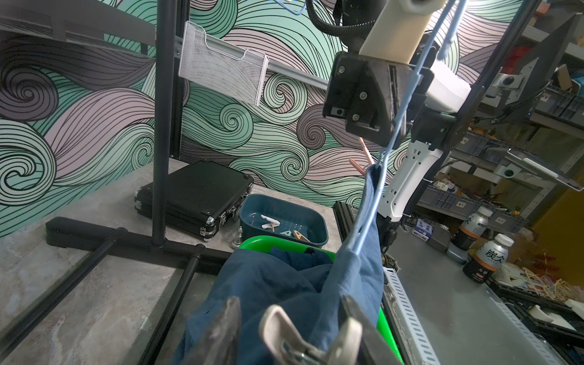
How much do the fingers need to go left or right to get in line with the green basket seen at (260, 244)? (Unit: cm) left: 5.7 cm
